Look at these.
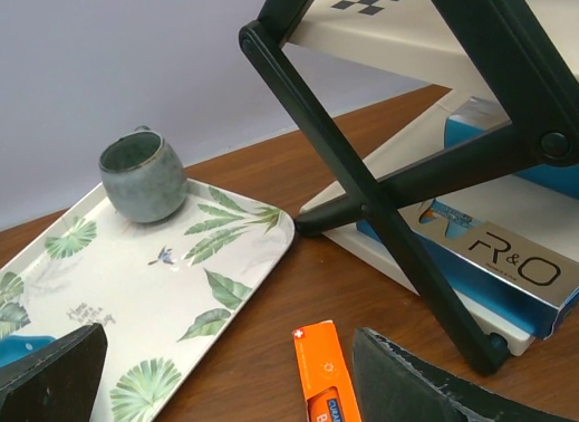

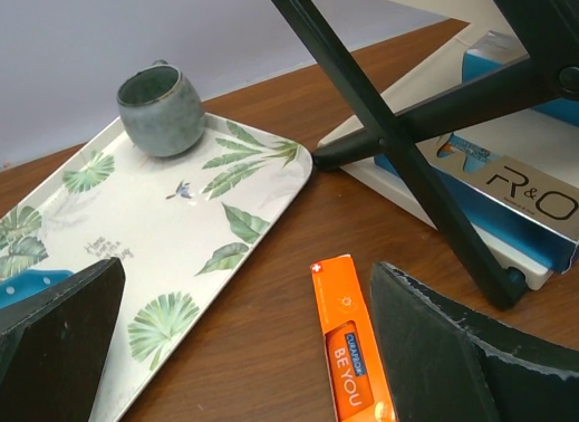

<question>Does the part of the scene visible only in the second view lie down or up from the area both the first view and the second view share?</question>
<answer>down</answer>
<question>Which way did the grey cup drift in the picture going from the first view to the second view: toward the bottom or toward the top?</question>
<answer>toward the top</answer>
